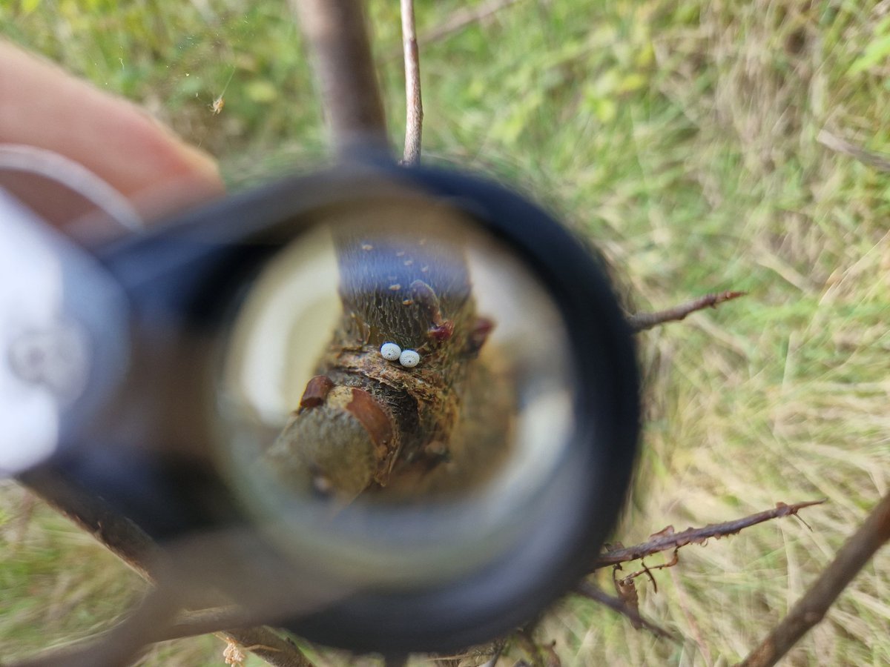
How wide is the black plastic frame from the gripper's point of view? 2.5 centimeters.
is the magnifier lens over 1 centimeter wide Yes.
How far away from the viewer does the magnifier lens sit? 5.3 centimeters.
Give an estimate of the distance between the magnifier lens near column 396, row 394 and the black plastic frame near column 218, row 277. 1.2 centimeters.
